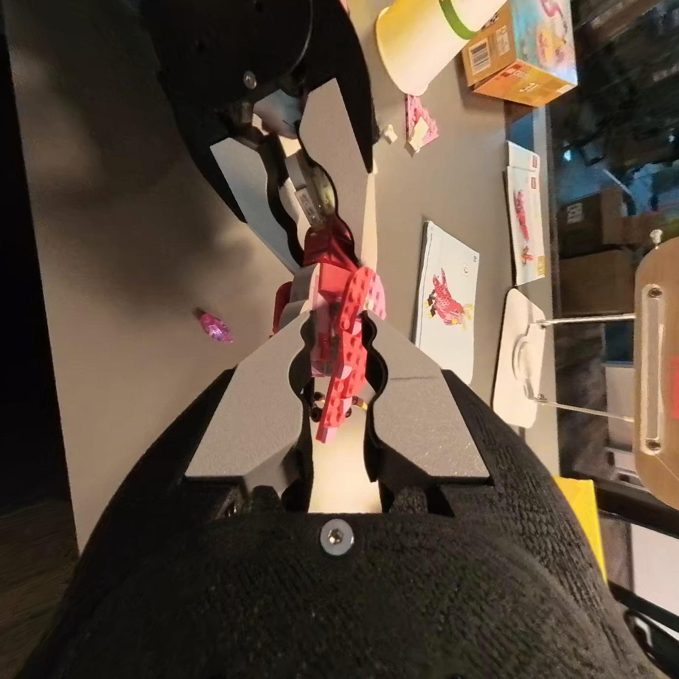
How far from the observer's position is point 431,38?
286 mm

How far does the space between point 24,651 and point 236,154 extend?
1.098m

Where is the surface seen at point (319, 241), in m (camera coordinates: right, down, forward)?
(-0.012, -0.059, 0.172)

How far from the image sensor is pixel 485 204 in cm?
44.3

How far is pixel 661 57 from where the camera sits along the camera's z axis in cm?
279.5

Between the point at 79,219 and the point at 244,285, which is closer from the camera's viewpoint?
the point at 79,219

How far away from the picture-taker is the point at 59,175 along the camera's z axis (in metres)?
0.167

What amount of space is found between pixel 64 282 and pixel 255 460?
0.185 m

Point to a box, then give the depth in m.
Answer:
[521, 55], 0.375 m

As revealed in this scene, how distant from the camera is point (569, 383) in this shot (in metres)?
2.586

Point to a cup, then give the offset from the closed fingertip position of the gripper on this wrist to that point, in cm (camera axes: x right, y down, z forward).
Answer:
[415, 47], offset (7.9, -29.0, 14.3)

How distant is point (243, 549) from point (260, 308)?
0.203 metres

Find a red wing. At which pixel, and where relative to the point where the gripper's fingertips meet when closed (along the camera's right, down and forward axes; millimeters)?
[349,330], offset (5, 9, -5)

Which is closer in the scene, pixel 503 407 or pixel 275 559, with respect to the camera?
pixel 275 559

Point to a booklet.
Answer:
(444, 294)

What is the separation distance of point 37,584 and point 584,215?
365.9 cm

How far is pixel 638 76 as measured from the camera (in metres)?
2.914

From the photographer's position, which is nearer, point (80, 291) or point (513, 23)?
point (80, 291)

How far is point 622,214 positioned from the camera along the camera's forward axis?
2.260 meters

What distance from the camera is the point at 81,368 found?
6.76 inches

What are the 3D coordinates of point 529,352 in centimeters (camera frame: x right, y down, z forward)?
(33.7, 2.3, 50.5)
